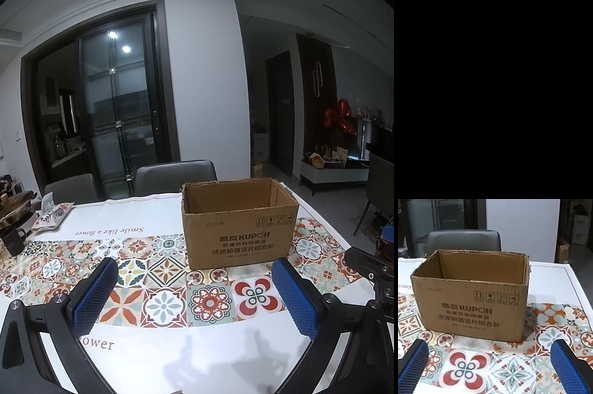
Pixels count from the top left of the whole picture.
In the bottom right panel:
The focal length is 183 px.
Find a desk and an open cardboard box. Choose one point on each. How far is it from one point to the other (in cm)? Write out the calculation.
Desk: pixel (551, 275), depth ≈ 65.8 cm
Open cardboard box: pixel (472, 298), depth ≈ 34.0 cm
Gap in the image plane ≈ 27.6 cm
Depth gap = 65.8 - 34.0 = 31.8 cm
Total distance = √(gap in the image plane² + depth gap²) = √(27.6² + 31.8²) = 42.1 cm
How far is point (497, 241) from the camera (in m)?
0.805
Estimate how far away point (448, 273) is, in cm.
49.3
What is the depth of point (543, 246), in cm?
148.6
